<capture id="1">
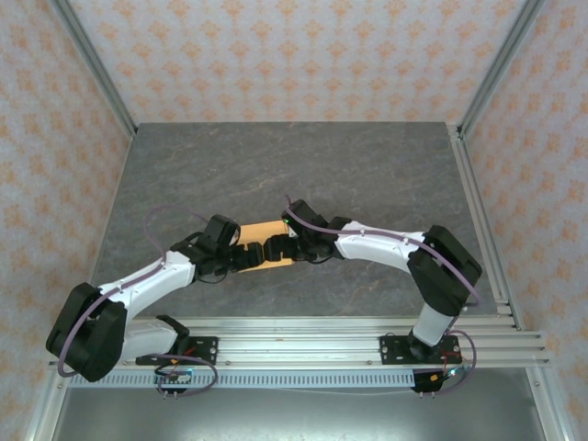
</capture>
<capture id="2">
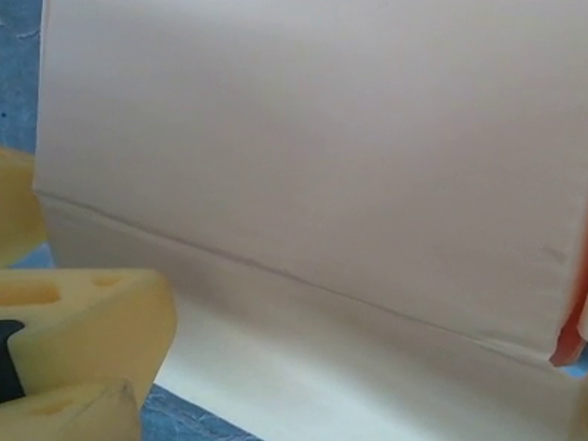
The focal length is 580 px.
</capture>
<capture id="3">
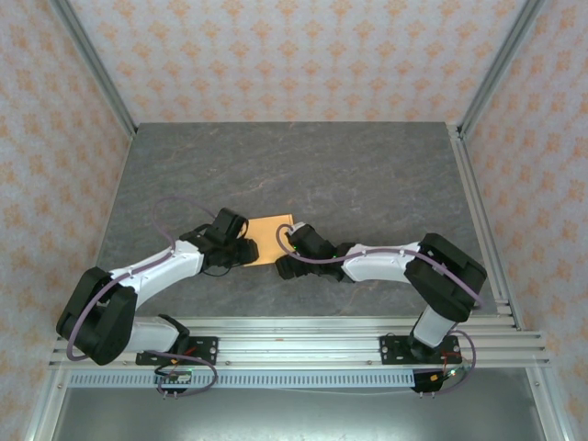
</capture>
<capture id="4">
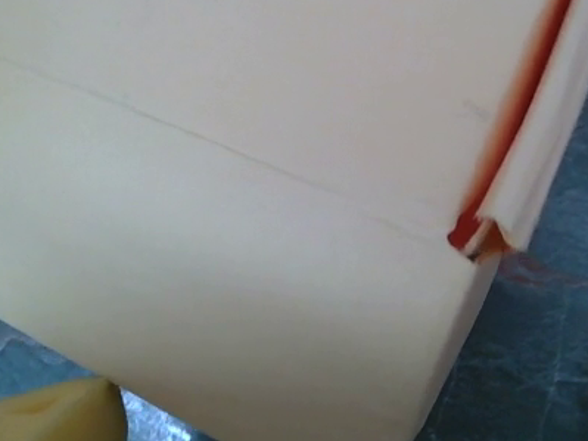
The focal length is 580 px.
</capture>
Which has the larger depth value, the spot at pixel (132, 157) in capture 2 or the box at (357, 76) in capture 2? Of the spot at pixel (132, 157) in capture 2 and the box at (357, 76) in capture 2, the one with the larger depth is the spot at pixel (132, 157) in capture 2.
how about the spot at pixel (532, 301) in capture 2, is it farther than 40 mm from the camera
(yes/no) Yes
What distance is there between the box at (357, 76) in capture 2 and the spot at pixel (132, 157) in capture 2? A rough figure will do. Going straight from the box at (357, 76) in capture 2 to the spot at pixel (132, 157) in capture 2 covers 63 mm.
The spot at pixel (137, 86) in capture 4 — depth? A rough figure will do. Looking through the camera, the spot at pixel (137, 86) in capture 4 is about 97 mm away.
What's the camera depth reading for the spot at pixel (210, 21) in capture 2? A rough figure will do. From the lens, the spot at pixel (210, 21) in capture 2 is about 125 mm away.
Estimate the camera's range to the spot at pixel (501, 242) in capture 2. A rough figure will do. The photo places the spot at pixel (501, 242) in capture 2 at a depth of 94 mm.
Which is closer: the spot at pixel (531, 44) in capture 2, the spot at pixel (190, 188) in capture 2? Of the spot at pixel (531, 44) in capture 2 and the spot at pixel (190, 188) in capture 2, the camera is closer to the spot at pixel (531, 44) in capture 2.
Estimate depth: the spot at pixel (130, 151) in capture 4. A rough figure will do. Measured from the camera, the spot at pixel (130, 151) in capture 4 is 96 mm away.
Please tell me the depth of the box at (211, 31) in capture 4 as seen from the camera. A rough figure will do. The camera depth at the box at (211, 31) in capture 4 is 94 mm.
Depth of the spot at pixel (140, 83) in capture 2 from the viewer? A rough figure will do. As far as I can tell, the spot at pixel (140, 83) in capture 2 is 139 mm from the camera.
